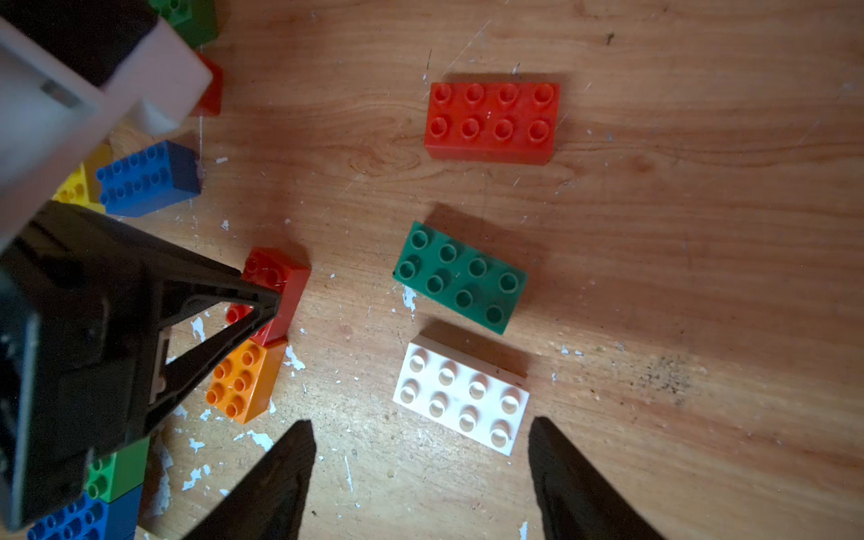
Operator: Were the wrist camera rolled upside down about its lens axis, would the orange brick at column 244, row 375 show up to the right or left of the dark green brick at column 463, row 278?
Robot: right
Operator: In a horizontally mirrored copy of this shot, the orange brick at column 244, row 375 sits on which side of the dark green brick at column 463, row 278, right or left?
Robot: right
